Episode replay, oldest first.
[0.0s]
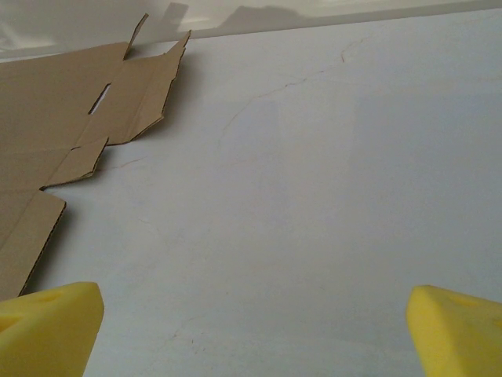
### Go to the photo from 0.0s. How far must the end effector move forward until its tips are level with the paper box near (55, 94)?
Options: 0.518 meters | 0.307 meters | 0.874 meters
0.307 meters

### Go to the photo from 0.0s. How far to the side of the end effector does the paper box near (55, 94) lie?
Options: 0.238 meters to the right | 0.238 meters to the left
0.238 meters to the left

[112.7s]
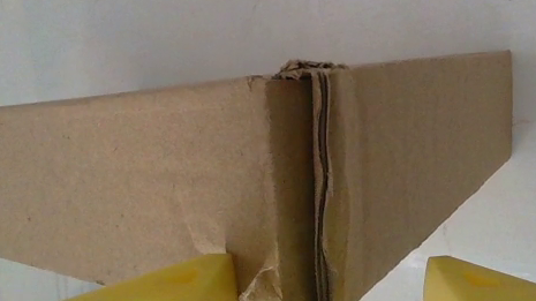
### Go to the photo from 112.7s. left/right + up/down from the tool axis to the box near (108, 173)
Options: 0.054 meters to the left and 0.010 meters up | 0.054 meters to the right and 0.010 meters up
0.054 meters to the left and 0.010 meters up

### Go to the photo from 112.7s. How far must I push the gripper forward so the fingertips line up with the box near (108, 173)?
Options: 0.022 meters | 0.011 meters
0.022 meters

